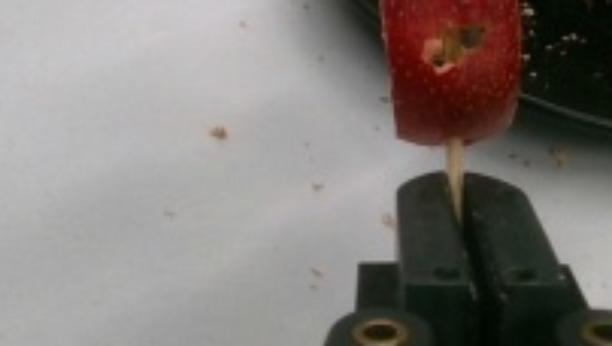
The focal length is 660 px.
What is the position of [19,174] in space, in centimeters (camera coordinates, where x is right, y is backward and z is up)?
(-7.1, -17.4, -0.1)

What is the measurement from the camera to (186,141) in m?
0.184

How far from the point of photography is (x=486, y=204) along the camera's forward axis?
94 millimetres

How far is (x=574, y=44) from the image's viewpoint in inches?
8.09

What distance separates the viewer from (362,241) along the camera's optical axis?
6.50 inches

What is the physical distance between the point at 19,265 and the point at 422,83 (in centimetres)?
10.9

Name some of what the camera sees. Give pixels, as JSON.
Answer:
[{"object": "skewer", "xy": [452, 162]}]

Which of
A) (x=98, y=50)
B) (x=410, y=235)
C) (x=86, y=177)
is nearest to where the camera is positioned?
(x=410, y=235)

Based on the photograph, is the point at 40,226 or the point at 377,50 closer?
the point at 40,226

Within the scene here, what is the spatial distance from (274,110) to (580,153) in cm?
9.1

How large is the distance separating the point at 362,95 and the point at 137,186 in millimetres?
70

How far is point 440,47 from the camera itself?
0.091 metres

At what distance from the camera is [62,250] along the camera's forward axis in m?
0.160

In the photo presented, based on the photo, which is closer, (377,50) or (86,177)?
(86,177)

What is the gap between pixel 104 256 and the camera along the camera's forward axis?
160 mm

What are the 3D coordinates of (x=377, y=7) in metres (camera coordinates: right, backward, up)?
(0.021, -0.189, 0.047)

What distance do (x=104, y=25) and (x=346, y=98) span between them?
0.079 m

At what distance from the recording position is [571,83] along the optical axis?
0.608ft
